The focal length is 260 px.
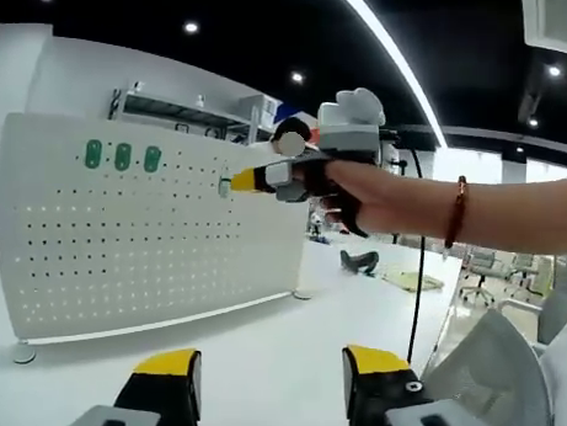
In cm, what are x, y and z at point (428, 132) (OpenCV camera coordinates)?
(318.3, -179.1, 487.1)

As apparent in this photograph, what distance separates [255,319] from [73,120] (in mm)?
524

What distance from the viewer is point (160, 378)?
0.072 metres

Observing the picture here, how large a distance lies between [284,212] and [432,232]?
47.1 centimetres

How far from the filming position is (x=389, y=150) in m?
2.153

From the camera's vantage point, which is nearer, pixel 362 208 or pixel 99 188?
pixel 362 208

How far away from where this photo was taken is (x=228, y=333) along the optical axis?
0.465 meters

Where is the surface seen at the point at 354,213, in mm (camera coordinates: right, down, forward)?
(75, 0, 268)

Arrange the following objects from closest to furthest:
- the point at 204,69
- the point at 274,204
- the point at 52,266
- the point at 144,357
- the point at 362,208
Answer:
1. the point at 362,208
2. the point at 52,266
3. the point at 144,357
4. the point at 274,204
5. the point at 204,69

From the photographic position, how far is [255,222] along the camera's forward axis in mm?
588

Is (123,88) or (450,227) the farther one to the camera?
(123,88)

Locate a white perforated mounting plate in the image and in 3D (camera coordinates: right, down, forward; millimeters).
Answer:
(150, 235), at (-229, 37, 407)

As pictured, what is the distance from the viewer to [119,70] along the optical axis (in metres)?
2.112

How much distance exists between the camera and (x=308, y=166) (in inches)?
10.42

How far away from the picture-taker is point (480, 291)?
109.69 inches

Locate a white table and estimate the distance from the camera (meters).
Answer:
(261,383), 0.326 meters

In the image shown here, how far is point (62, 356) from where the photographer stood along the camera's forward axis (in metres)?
0.247

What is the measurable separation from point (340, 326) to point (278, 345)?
0.563 ft

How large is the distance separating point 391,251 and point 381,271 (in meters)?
0.597

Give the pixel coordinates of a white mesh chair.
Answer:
(501,383)
